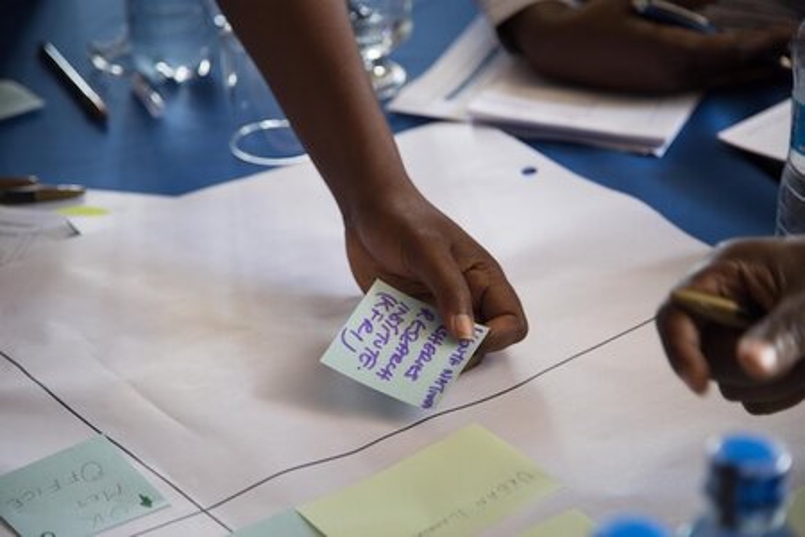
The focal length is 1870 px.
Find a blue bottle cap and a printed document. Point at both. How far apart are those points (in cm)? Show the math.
Blue bottle cap: pixel (746, 473), depth ≈ 76.8 cm
Printed document: pixel (539, 101), depth ≈ 155.1 cm
Difference in the image plane ≈ 22.5 cm
Depth difference = 155.1 − 76.8 = 78.3 cm
Total distance = √(difference in the image plane² + depth difference²) = √(22.5² + 78.3²) = 81.5 cm
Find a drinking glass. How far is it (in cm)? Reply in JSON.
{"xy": [254, 110], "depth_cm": 157.6}
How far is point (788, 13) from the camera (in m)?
1.599
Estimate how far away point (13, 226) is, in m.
1.408
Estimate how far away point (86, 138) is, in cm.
155.6
